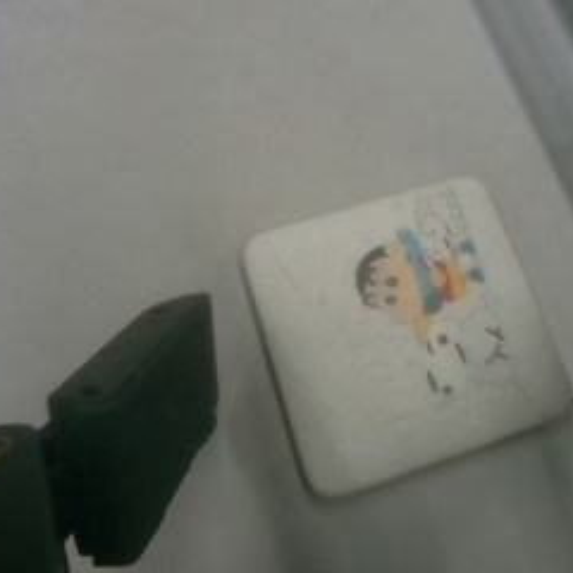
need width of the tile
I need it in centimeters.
5.8 cm
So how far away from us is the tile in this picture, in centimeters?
11.1 cm
